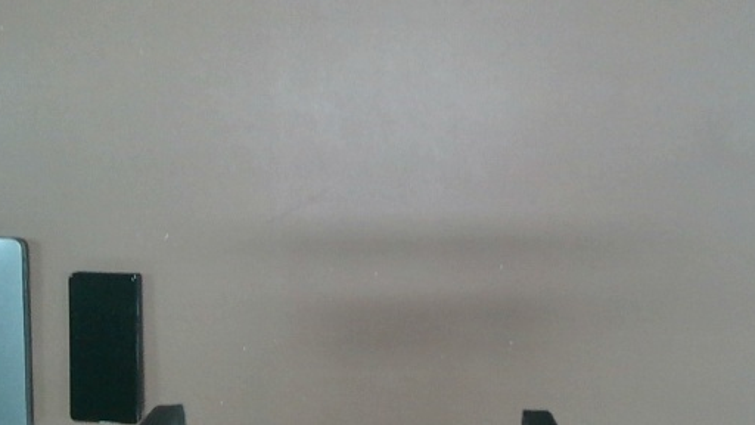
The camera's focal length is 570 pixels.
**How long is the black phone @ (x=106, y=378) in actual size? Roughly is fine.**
Looks like 155 millimeters.

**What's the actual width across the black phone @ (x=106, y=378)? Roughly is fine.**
Roughly 75 millimeters.

